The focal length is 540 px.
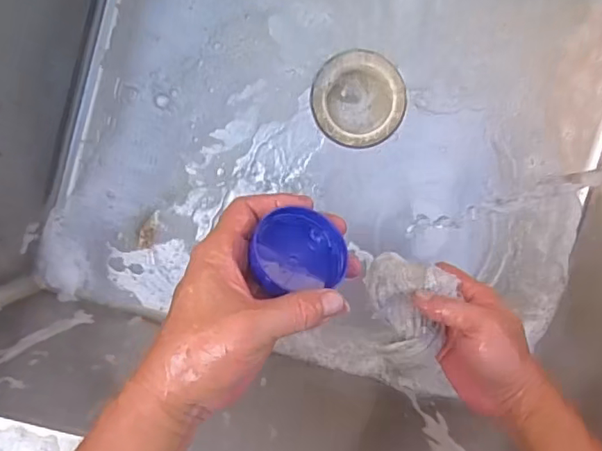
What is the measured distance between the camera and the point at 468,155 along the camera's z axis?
0.623 meters

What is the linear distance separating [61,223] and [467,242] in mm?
468

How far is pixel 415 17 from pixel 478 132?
0.490ft

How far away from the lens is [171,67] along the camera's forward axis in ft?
1.981

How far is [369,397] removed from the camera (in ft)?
1.962

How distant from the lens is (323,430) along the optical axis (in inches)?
20.05

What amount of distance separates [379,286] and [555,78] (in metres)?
0.357

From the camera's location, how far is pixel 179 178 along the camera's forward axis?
24.42 inches

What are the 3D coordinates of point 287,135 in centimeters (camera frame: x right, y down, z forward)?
(-1.6, -10.4, 61.9)

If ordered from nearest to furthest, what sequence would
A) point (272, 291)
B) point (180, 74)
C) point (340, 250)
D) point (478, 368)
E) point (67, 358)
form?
point (272, 291), point (340, 250), point (478, 368), point (67, 358), point (180, 74)

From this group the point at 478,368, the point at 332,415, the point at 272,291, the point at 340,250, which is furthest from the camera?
the point at 332,415

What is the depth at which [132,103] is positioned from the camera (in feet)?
1.983

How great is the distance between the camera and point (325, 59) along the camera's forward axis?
608 millimetres

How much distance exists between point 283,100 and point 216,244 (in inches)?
12.64

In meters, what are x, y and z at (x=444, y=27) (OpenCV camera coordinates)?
(0.163, -0.225, 0.601)

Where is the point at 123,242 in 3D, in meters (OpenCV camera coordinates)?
(-0.205, 0.020, 0.628)

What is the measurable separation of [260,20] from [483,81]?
0.266 meters

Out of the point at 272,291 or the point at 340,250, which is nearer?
the point at 272,291

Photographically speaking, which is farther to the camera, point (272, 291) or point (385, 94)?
point (385, 94)

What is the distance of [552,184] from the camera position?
614 millimetres

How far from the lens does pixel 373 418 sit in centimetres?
56.0

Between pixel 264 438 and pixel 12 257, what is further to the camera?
pixel 12 257

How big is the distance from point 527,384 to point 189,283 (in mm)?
268
